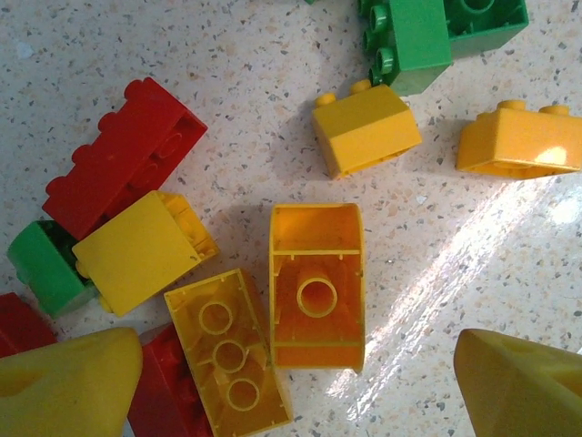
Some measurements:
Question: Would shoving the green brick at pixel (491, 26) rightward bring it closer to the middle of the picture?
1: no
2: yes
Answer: 1: no

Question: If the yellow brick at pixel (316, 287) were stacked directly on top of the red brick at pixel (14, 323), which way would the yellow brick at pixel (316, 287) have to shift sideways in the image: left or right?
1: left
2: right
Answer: 1: left

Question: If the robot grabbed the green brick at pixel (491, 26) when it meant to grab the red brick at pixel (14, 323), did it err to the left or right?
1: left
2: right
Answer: 2: right

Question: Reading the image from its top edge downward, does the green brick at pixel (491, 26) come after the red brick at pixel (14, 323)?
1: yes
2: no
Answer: 2: no

